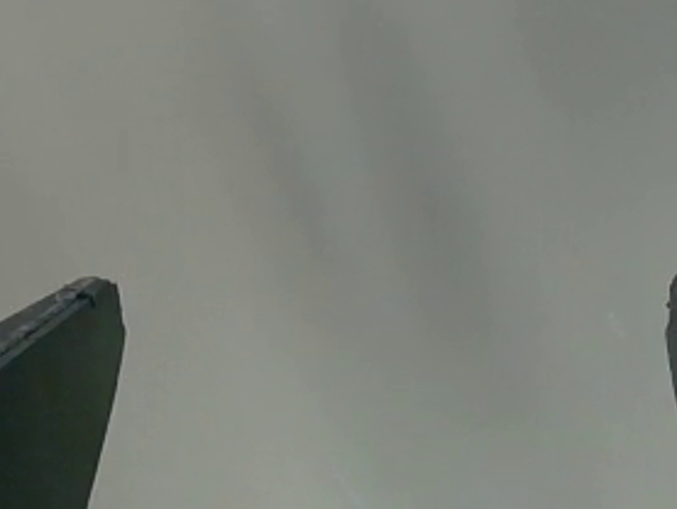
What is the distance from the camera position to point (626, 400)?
0.899 feet

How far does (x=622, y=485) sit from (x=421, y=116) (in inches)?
4.81

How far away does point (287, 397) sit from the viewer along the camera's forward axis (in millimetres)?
305

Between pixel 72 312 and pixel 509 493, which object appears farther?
pixel 509 493

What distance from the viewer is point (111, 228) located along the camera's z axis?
1.045ft

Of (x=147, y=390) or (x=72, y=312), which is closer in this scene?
(x=72, y=312)

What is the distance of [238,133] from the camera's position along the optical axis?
302mm

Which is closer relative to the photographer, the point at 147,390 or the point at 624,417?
the point at 624,417

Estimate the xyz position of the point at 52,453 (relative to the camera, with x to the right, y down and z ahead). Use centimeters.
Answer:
(-3.6, 2.5, 12.4)

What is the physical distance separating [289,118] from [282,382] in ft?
0.27

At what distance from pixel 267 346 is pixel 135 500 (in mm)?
71

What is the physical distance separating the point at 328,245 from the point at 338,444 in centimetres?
6.1

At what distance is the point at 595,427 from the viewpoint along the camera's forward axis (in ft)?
0.91

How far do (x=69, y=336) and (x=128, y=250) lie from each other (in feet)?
0.62

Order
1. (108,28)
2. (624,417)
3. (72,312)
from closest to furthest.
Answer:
(72,312)
(624,417)
(108,28)

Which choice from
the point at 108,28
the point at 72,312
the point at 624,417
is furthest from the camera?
the point at 108,28

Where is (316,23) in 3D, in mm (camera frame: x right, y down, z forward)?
(-7, -72, 291)

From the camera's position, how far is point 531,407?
0.28 m

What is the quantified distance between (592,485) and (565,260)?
66 mm

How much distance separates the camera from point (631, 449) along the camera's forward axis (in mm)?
275

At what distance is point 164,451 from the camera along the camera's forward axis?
31.9 cm

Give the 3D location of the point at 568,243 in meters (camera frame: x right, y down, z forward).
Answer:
(0.067, -0.003, 0.275)

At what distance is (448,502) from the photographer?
0.960 ft
